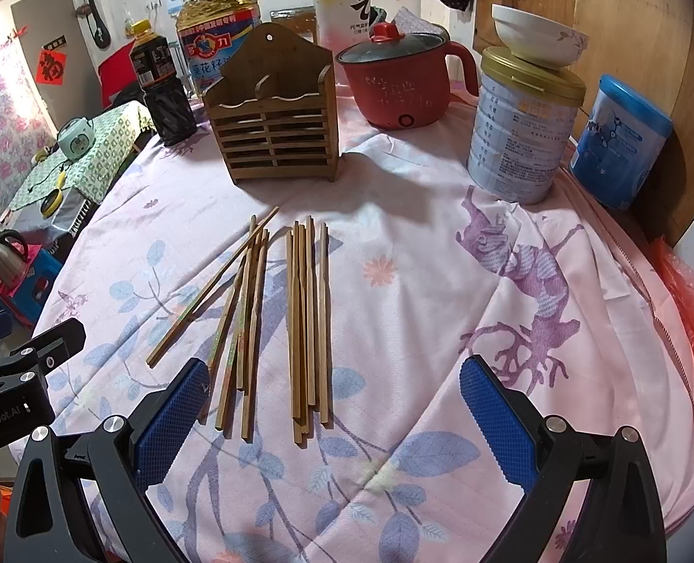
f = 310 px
What distance is the red electric pot located at 400,80 from the camera at? Use a full sentence.
Looking through the camera, the red electric pot located at 400,80 is about 13.5 inches away.
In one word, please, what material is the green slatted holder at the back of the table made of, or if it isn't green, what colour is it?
Brown
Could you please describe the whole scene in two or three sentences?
A robot gripper with blue pads reaches over a table covered with a pale pink cloth printed with leaves and branches. Several chopsticks lie on the cloth in front of a slatted wooden holder, and a pot, canisters, a bowl and bottles stand towards the back. Further back on the left is another surface with a green patterned cover.
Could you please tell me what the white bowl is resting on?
A canister with a gold lid
